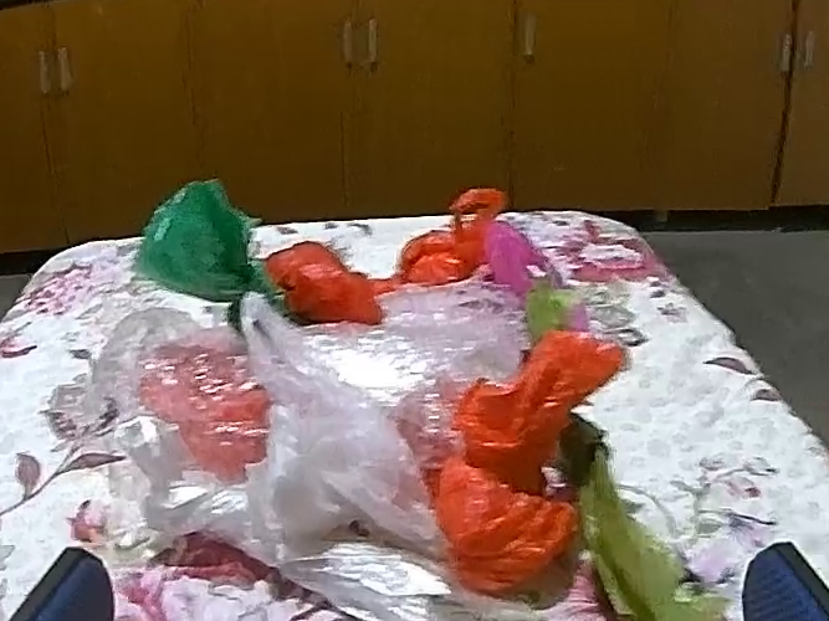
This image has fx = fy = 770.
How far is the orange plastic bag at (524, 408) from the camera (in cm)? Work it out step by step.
Real size ≈ 7.2 cm
Endpoints: (485, 469), (574, 332)
Apparent size = √((574 − 485)² + (469 − 332)²) = 163 px
Depth = focal length × real size ÷ apparent size = 770 × 7.2 ÷ 163 = 34.0 cm
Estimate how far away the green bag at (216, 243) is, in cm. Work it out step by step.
Real size ≈ 5.2 cm
Endpoints: (201, 296), (229, 201)
Apparent size = √((229 − 201)² + (296 − 201)²) = 99 px
Depth = focal length × real size ÷ apparent size = 770 × 5.2 ÷ 99 = 40.4 cm
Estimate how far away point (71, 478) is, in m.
0.385
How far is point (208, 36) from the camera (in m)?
1.647
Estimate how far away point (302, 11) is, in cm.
165.4
